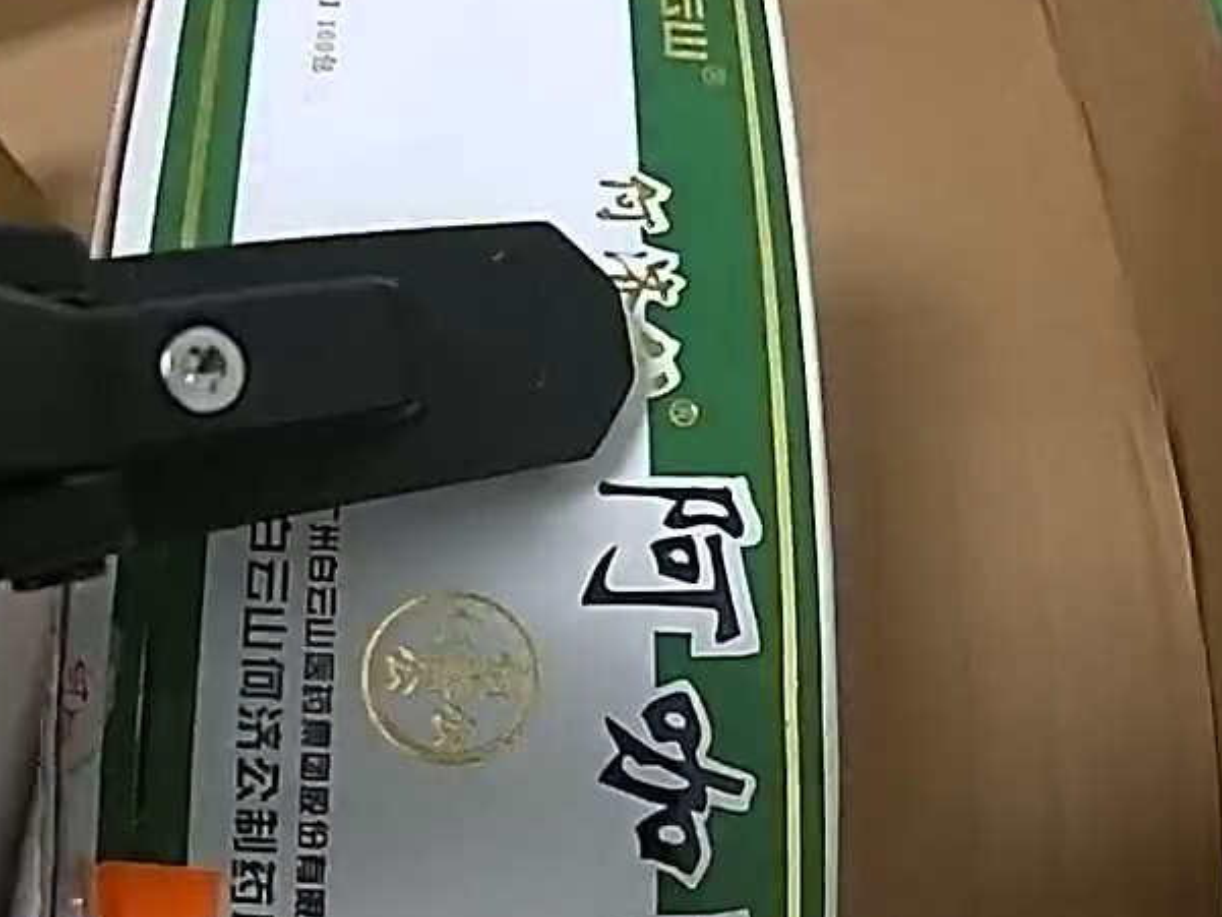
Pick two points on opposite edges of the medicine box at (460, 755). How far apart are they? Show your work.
Actual size: about 6.7 cm
Endpoints: (61, 744), (832, 767)
Apparent size = sqrt((832 - 61)^2 + (767 - 744)^2) = 771 px
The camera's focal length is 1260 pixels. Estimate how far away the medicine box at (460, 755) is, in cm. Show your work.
Depth = focal length * actual size / apparent size = 1260 * 6.7 / 771 = 10.9 cm
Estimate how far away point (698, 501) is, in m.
0.12
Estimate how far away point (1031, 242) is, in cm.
23.3
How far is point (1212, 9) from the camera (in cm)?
16.0
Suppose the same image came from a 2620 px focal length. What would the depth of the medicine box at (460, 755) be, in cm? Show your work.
Depth = focal length * actual size / apparent size = 2620 * 6.7 / 771 = 22.8 cm
